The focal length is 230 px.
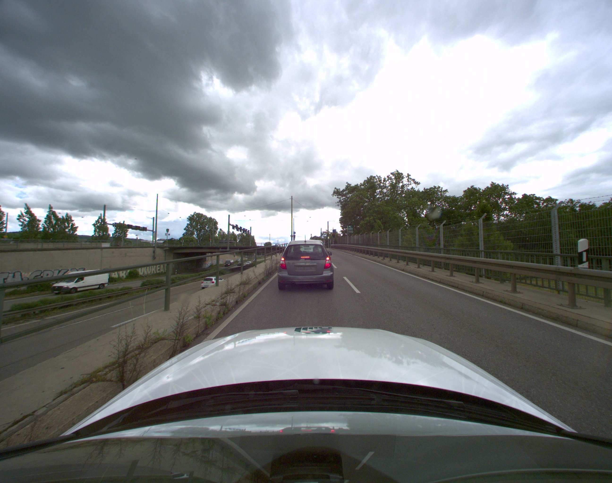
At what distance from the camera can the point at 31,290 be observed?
90.8 feet

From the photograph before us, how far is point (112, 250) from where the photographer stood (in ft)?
132

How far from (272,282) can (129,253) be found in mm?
48731

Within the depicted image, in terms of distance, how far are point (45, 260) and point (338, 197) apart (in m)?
44.0

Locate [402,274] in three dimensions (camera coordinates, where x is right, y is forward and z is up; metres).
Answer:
(4.14, 10.26, -1.51)

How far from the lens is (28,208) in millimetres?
37928

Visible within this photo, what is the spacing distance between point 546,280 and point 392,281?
13.1ft

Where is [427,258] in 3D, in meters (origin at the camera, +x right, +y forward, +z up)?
(5.24, 10.27, -0.79)

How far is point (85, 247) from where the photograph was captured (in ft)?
137

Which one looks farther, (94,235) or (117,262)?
(94,235)

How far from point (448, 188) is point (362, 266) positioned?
56.4 metres

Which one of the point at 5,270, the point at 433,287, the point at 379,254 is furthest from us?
the point at 5,270

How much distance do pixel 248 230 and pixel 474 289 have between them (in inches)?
2898

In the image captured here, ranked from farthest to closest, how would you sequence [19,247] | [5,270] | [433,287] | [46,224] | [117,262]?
[46,224] > [117,262] > [19,247] > [5,270] > [433,287]

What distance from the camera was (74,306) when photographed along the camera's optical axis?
18718 millimetres

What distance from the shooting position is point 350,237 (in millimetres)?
34673

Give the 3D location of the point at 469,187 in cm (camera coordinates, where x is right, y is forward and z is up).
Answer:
(4367, 6265, 1411)

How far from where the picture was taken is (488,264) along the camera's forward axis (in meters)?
6.76

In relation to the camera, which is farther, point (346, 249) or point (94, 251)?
point (94, 251)

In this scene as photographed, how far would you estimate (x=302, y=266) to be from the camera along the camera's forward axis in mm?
6915

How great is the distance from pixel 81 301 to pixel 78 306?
508 mm

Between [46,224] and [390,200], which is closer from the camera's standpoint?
[390,200]

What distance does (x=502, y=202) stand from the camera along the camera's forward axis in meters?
53.6
